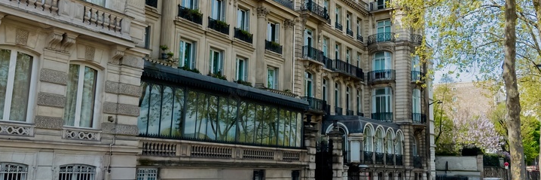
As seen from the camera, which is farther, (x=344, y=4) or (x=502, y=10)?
(x=344, y=4)

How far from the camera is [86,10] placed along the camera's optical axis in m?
16.6

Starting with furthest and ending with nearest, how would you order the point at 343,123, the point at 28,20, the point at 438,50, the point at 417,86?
the point at 417,86, the point at 343,123, the point at 438,50, the point at 28,20

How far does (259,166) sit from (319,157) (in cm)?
735

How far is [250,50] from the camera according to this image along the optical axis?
2928 cm

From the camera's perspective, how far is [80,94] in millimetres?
16778

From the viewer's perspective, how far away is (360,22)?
44.5 m

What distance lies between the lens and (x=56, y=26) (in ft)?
50.3

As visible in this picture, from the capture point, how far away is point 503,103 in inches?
2634

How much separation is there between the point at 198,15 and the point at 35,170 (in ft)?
42.4

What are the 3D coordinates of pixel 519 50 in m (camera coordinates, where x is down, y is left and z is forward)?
(-2.02, -12.57, 24.16)

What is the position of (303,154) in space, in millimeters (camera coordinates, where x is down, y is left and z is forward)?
(3626, -1844, 27516)

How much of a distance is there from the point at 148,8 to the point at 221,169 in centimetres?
832

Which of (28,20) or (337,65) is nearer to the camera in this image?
(28,20)

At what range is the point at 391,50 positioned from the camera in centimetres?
4297

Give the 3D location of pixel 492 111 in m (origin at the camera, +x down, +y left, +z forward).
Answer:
(2.96, -30.16, 65.19)

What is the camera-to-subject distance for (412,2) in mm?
15224

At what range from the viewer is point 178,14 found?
24985 mm

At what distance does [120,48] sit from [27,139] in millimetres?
4286

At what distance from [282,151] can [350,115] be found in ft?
44.4

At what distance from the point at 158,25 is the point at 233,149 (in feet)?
23.2

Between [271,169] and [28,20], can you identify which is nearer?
[28,20]

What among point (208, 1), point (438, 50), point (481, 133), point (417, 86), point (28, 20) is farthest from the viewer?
point (481, 133)
